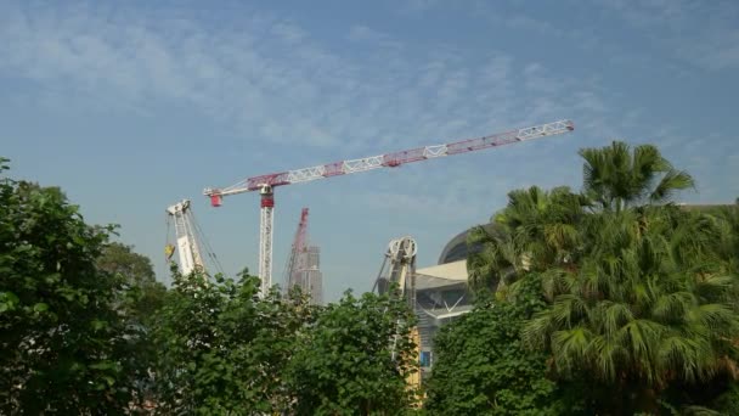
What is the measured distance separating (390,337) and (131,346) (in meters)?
4.82

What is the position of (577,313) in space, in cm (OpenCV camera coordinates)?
(393, 198, 1595)

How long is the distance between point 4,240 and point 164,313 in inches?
167

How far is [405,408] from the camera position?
14109 millimetres

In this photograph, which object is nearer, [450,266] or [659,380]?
[659,380]

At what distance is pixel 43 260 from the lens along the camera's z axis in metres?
9.98

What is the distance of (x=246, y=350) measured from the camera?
1332cm

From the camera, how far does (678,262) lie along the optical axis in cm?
1642

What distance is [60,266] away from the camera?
33.2 feet

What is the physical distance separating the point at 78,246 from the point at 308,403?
5150 mm

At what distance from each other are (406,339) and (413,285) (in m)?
9.97

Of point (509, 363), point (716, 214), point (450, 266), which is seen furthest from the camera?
point (450, 266)

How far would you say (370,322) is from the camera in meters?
14.0

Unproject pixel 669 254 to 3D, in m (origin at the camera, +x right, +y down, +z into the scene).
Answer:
(5.65, 0.88, 15.93)

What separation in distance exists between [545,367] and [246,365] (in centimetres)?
606

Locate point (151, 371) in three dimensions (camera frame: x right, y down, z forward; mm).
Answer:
(-3066, 2297, 11875)

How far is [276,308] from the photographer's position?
46.3 feet

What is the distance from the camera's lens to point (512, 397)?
631 inches

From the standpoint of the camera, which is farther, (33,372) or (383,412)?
(383,412)

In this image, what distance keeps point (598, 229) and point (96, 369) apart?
37.0ft

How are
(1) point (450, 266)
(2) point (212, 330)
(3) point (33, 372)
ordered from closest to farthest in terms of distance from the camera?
(3) point (33, 372), (2) point (212, 330), (1) point (450, 266)

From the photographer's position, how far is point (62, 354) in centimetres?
989

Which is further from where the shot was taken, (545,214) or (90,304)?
(545,214)
